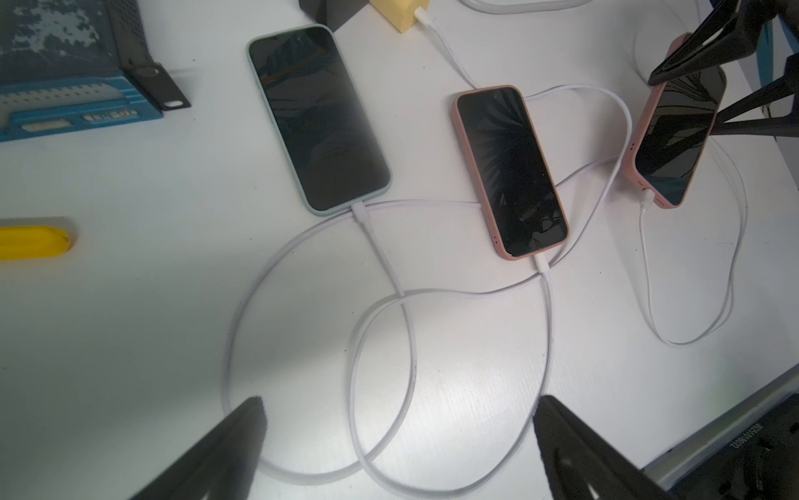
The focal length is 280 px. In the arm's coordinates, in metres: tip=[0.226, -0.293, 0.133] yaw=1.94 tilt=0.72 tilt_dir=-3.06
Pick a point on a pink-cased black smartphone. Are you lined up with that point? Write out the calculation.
Pink-cased black smartphone: at (509, 171)
Going straight down, the gripper lands at: (359, 355)
Error right in the image: about 0.129 m
Error up in the image: about 0.146 m
Image right, in the arm's axes = (cos(yaw), sin(yaw)) = (cos(1.94), sin(1.94)) = (-0.361, 0.933)
Image up, in the arm's axes = (-sin(yaw), cos(yaw)) = (-0.933, -0.361)
Move = error right * image right + error up * image up = 0.129 * (-0.361, 0.933) + 0.146 * (-0.933, -0.361) = (-0.183, 0.068) m
Goal = tip + move = (0.226, -0.293) + (-0.183, 0.068) = (0.043, -0.225) m
Distance to move = sqrt((-0.183)^2 + 0.068^2) = 0.195 m
Lined up (within 0.02 m)? 0.195 >= 0.02, so no
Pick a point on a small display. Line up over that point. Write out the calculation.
Small display: at (317, 111)
Going straight down, the gripper lands at: (359, 355)
Error right in the image: about -0.040 m
Error up in the image: about 0.179 m
Image right, in the arm's axes = (cos(yaw), sin(yaw)) = (cos(1.94), sin(1.94)) = (-0.361, 0.933)
Image up, in the arm's axes = (-sin(yaw), cos(yaw)) = (-0.933, -0.361)
Move = error right * image right + error up * image up = -0.040 * (-0.361, 0.933) + 0.179 * (-0.933, -0.361) = (-0.153, -0.102) m
Goal = tip + move = (0.226, -0.293) + (-0.153, -0.102) = (0.073, -0.395) m
Distance to move = sqrt((-0.153)^2 + (-0.102)^2) = 0.184 m
Already lined up (within 0.02 m)? 0.184 >= 0.02, so no
